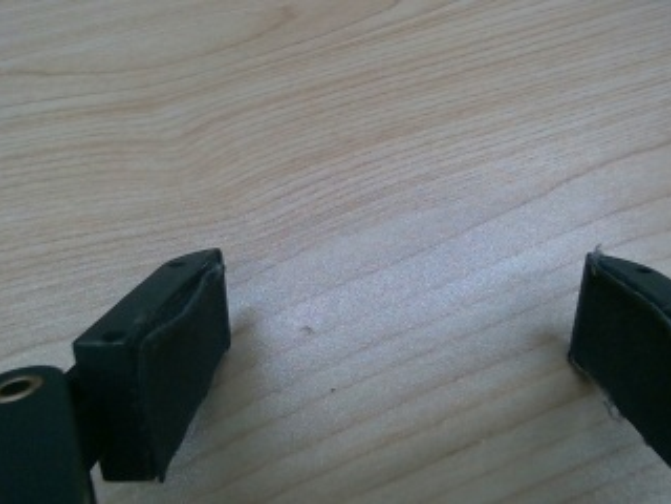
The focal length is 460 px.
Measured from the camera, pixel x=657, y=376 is 65 mm away.
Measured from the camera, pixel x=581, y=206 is 123 mm away.
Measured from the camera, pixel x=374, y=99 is 142 mm away.
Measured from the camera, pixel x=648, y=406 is 68 mm away.
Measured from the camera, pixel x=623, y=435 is 98 mm away.
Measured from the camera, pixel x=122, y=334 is 64 mm away.
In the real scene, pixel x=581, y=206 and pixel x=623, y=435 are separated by 59 mm, point to point.
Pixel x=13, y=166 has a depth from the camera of 134 mm.
